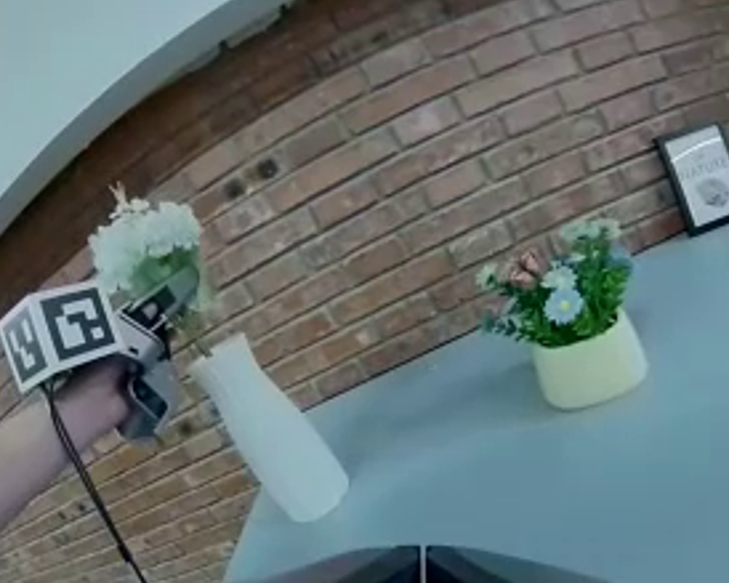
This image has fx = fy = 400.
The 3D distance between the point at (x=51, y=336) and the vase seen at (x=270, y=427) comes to 256 mm.
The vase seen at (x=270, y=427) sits 461 mm from the camera.
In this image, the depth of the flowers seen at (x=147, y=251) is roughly 397 mm.
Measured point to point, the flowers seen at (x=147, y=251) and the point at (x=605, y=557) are 499 mm apart.
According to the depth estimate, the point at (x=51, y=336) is 288 mm from the camera.
